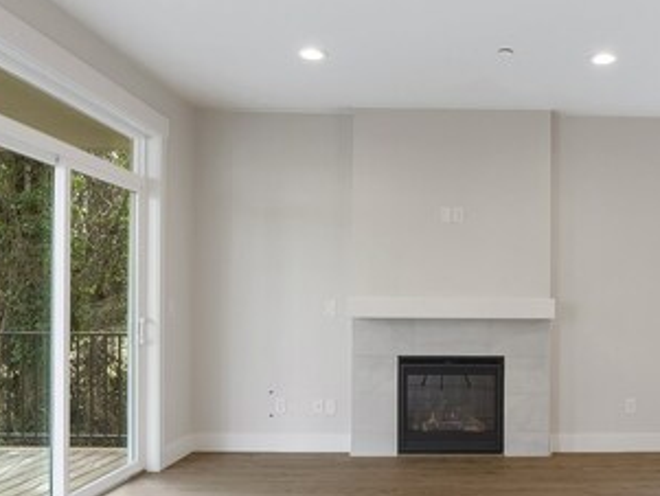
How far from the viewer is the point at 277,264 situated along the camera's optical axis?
17.0 ft

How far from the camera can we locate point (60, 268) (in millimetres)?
3809

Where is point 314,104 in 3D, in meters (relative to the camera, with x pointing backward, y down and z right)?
(-5.00, -1.08, -0.07)

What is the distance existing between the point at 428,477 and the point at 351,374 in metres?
1.10

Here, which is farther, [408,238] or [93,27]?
[408,238]

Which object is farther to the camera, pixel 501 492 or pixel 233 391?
pixel 233 391

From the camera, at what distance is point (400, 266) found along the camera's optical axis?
486 centimetres

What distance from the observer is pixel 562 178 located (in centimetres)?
485

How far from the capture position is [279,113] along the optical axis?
529cm

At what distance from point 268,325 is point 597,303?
2.66 meters

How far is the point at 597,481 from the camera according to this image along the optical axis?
375 centimetres

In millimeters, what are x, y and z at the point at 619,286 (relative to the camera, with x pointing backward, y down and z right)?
(-4686, 304, 2354)

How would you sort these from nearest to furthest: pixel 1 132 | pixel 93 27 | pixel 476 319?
pixel 1 132 < pixel 93 27 < pixel 476 319

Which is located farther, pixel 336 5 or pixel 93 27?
pixel 93 27

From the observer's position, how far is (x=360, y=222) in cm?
494

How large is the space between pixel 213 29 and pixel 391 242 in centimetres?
194

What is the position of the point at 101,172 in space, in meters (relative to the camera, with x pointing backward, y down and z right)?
(-4.16, -0.43, -1.31)

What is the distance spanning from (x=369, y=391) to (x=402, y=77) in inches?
91.9

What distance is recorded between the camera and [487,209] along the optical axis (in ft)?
15.7

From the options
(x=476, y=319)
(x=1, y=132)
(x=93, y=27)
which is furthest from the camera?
(x=476, y=319)

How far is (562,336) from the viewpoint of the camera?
4.72 m

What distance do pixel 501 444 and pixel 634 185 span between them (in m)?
2.37

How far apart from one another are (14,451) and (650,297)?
4.36 meters
